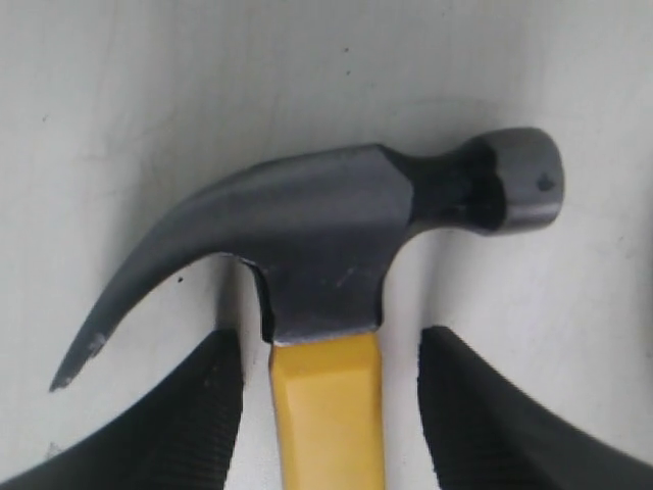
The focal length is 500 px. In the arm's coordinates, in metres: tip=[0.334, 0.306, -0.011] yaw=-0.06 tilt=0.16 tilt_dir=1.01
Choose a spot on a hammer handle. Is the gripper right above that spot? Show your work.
Hammer handle: at (324, 382)
Where the gripper would land: (330, 367)
Offset right in the image ~ -0.002 m
Offset up in the image ~ 0.004 m
Image right, in the arm's axes = (cos(yaw), sin(yaw)) = (cos(-0.06), sin(-0.06)) = (0.998, -0.060)
Image up, in the arm's axes = (-sin(yaw), cos(yaw)) = (0.060, 0.998)
Move = offset right * image right + offset up * image up = -0.002 * (0.998, -0.060) + 0.004 * (0.060, 0.998) = (-0.002, 0.004) m
Target = tip + move = (0.334, 0.306) + (-0.002, 0.004) = (0.332, 0.310) m
Length of the move = sqrt((-0.002)**2 + 0.004**2) = 0.004 m
Lined up (within 0.02 m)? 0.004 < 0.02, so yes
